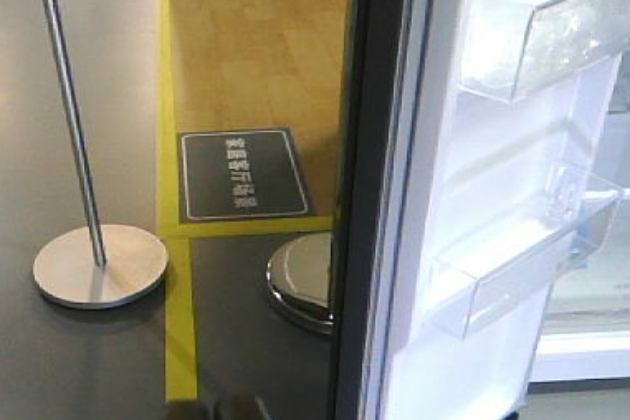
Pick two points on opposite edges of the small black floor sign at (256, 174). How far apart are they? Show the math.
Actual size ~ 29.1 cm
Edges: (181, 178), (300, 172)
Size in pixels = sqrt((300 - 181)**2 + (178 - 172)**2) = 119 px
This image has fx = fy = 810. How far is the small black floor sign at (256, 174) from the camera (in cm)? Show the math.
Distance = focal length * actual size / size in pixels = 810 * 29.1 / 119 = 198.1 cm
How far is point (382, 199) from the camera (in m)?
0.788
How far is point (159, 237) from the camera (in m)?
1.785
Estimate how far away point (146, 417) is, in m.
1.340
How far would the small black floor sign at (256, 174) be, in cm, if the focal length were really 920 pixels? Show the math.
Distance = focal length * actual size / size in pixels = 920 * 29.1 / 119 = 225.0 cm
